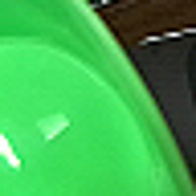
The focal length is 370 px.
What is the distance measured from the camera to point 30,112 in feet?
0.556

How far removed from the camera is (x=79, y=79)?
0.160 m

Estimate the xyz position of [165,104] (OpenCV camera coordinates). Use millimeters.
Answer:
(82, 8, 449)

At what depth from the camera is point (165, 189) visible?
0.126 metres

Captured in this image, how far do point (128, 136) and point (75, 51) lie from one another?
0.137 feet

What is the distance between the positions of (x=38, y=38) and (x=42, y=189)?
0.068m

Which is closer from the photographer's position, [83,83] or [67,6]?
[67,6]

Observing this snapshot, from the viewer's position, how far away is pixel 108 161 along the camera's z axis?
15.8 cm

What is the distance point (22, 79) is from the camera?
170 mm

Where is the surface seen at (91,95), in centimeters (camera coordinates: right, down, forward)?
(-0.3, -0.1, 15.9)

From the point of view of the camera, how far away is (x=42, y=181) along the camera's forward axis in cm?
16.9

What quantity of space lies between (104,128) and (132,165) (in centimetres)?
2.0

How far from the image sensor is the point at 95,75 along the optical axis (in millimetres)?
156

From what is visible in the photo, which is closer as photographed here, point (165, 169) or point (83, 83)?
point (165, 169)

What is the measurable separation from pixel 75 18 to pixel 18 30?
0.062 m

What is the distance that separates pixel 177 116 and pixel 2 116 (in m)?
0.298

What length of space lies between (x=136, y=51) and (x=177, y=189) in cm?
39.7

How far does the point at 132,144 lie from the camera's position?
154 mm

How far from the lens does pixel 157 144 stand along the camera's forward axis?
9.5cm

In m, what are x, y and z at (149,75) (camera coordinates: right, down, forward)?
(0.064, -0.028, 0.468)
